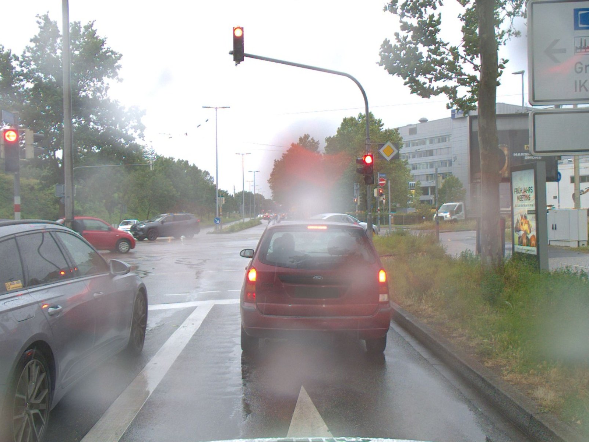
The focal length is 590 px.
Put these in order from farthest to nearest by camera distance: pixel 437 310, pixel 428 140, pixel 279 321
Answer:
pixel 437 310
pixel 428 140
pixel 279 321

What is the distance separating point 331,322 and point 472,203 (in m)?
2.34

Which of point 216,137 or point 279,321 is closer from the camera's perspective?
point 279,321

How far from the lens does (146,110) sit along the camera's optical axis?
217ft

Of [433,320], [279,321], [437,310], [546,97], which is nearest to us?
[279,321]

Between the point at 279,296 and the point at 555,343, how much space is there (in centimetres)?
275

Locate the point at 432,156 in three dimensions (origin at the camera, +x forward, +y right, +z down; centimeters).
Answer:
(722, 168, -75)

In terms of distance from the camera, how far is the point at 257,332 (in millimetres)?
5983

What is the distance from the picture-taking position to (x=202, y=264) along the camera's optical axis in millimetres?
6127

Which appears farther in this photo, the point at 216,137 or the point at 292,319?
the point at 216,137

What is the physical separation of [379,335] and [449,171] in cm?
223

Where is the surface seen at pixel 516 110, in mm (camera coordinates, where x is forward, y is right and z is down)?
(6967, 2605, -1234)

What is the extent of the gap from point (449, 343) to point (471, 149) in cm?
219

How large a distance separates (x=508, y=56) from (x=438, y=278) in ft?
16.3

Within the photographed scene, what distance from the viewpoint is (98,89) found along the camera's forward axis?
67264 millimetres

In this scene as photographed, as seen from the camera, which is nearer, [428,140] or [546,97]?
[546,97]

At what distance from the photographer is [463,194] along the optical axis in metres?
7.07

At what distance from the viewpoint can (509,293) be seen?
30.7 feet

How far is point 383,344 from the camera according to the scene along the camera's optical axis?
6.04 m

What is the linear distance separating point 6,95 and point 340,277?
62.7 m

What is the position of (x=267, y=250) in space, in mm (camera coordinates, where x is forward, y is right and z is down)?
(6055, -279, 286)

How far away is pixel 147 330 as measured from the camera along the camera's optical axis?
6616mm

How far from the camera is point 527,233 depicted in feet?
23.0
